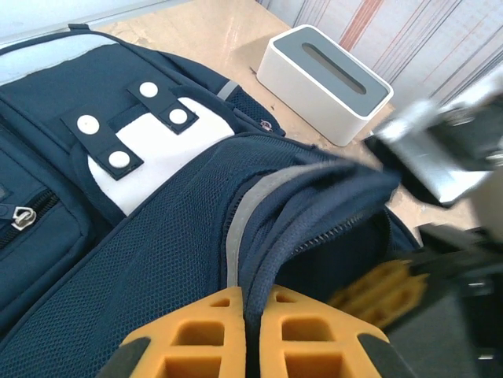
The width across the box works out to eighteen centimetres.
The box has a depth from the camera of forty-two centimetres.
